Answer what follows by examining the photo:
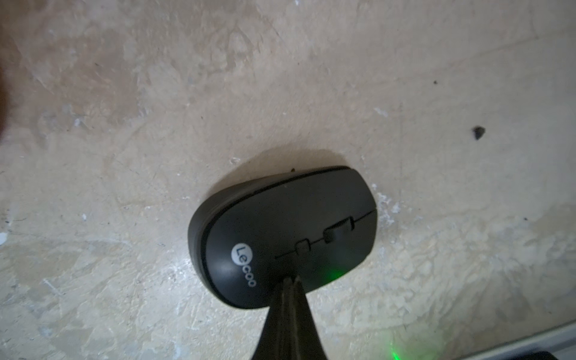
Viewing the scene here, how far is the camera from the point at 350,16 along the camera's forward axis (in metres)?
0.10

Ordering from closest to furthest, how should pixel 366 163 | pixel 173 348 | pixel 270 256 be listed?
pixel 270 256 < pixel 366 163 < pixel 173 348

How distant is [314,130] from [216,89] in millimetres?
54

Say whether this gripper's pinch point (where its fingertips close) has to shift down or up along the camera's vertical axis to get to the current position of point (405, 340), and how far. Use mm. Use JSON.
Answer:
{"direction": "down", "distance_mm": 54}

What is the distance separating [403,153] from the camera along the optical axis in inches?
4.44

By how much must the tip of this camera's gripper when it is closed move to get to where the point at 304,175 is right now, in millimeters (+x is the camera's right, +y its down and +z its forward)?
(8, -52, 2)

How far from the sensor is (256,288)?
93mm

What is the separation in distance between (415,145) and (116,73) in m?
0.16

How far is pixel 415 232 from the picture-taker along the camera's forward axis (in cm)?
12.3

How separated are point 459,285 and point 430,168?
3.13 inches

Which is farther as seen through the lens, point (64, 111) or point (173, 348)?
point (173, 348)

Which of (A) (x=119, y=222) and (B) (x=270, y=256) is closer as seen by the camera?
(B) (x=270, y=256)

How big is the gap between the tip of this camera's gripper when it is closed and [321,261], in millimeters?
22

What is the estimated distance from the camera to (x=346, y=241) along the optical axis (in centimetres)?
10.2

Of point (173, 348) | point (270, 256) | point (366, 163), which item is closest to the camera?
point (270, 256)

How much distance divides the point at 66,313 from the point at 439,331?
246 mm

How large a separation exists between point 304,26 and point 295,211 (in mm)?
84

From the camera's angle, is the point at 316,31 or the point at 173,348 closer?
the point at 316,31

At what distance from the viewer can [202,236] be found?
0.09 metres

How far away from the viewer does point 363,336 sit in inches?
5.47

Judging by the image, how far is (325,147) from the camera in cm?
11.1

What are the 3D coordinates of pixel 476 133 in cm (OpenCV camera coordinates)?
(10.5, -2.4, 11.2)

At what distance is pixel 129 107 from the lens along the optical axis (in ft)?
0.34

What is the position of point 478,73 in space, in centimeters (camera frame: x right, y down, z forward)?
(10.0, -5.1, 10.5)

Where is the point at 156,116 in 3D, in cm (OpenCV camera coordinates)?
(-6.7, -3.0, 10.4)

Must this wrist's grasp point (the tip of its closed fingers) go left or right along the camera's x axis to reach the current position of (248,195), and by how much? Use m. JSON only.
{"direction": "left", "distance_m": 0.018}

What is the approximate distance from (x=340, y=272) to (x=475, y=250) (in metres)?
0.09
